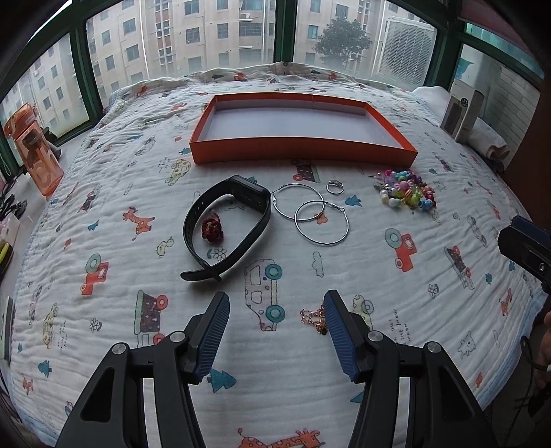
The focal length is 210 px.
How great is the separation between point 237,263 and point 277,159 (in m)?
0.142

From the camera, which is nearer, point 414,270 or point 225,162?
point 414,270

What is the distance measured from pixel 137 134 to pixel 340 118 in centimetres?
37.4

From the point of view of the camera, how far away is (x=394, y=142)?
0.917 feet

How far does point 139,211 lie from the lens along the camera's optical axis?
188 millimetres

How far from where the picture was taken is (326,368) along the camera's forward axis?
0.115 metres

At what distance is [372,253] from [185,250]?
15.8 cm

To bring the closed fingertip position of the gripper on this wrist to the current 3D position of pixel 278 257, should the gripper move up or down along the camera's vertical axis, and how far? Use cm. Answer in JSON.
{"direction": "up", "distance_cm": 2.1}

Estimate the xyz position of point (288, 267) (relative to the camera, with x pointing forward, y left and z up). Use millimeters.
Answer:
(159, -10, -21)

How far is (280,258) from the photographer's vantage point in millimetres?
163

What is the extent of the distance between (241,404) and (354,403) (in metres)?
0.071

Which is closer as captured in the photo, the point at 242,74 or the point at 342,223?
the point at 342,223

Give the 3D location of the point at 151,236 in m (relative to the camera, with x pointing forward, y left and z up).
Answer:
(0.170, 0.115, 0.003)

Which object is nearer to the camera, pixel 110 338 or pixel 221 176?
pixel 110 338

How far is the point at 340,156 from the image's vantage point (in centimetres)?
23.9

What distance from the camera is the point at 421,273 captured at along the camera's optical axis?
6.17 inches

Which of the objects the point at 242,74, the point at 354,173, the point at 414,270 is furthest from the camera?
the point at 242,74

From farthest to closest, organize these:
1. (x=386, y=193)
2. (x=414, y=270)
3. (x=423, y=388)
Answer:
(x=386, y=193), (x=414, y=270), (x=423, y=388)

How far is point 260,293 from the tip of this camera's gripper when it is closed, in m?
0.019

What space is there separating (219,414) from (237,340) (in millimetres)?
53

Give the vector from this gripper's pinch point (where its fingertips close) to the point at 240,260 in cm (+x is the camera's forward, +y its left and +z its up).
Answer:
(3.1, 2.7, 1.9)

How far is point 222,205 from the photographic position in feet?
0.632

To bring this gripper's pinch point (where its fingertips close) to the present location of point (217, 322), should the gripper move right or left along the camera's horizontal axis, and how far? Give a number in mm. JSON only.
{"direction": "left", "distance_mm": 28}

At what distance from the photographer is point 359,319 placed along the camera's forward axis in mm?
85

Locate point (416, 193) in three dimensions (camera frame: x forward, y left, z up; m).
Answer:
(0.194, -0.156, 0.052)

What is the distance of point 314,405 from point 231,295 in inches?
3.73

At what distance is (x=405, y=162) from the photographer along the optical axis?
0.246 m
